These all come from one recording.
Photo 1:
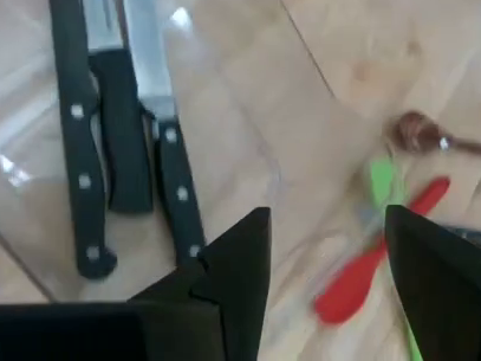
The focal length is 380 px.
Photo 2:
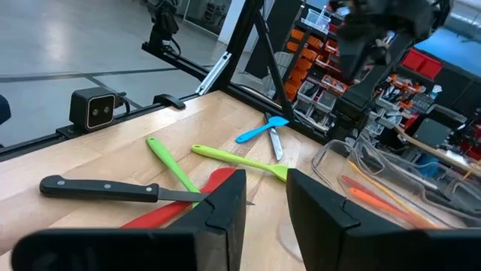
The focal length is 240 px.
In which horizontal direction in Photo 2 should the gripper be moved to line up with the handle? left
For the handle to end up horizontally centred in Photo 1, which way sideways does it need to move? right
